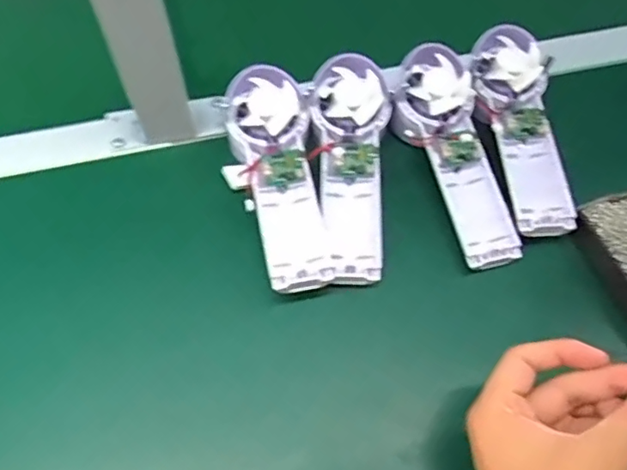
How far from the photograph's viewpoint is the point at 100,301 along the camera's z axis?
486 millimetres

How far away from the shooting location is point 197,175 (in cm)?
44.3

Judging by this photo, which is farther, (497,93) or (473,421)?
(497,93)

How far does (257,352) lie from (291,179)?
0.157 metres

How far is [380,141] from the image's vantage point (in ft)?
1.415

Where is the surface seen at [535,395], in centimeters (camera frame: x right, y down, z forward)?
(12.2, 8.8, 31.1)

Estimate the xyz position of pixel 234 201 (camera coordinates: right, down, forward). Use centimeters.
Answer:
(-6.1, -2.6, 44.1)

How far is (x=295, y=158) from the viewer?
0.419m

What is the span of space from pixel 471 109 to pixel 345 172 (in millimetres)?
113

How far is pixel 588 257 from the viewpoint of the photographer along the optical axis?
41.2 cm

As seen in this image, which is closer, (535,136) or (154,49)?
(154,49)

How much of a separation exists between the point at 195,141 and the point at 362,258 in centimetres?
16.1

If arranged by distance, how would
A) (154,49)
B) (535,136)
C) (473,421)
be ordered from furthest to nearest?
1. (535,136)
2. (154,49)
3. (473,421)

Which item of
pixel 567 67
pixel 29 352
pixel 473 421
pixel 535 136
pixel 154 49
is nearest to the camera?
pixel 473 421

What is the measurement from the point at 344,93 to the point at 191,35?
114.5 cm

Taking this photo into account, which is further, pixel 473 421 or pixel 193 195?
pixel 193 195

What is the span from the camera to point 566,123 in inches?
26.53

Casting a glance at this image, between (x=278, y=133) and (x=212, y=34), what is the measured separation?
1.094 m

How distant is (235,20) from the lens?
52.90 inches

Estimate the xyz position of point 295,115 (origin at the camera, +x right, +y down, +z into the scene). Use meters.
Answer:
(-0.014, -0.091, 0.431)

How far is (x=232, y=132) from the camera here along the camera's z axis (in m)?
0.430

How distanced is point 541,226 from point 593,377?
0.136 metres

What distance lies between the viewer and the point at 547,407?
309 millimetres
